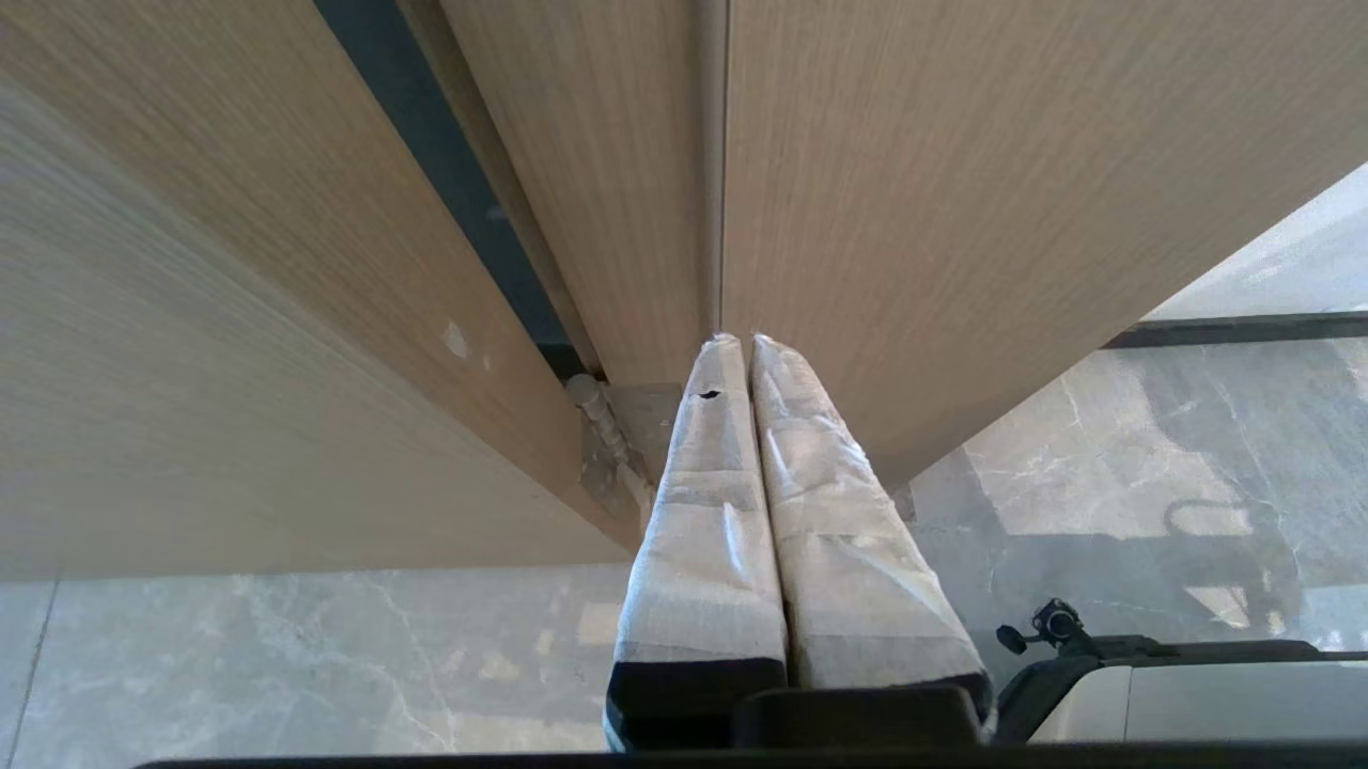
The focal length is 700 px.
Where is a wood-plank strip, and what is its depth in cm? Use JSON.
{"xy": [1009, 161], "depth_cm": 19.0}
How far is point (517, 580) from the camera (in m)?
0.69
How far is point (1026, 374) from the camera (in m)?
0.36
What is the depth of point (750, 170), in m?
0.19
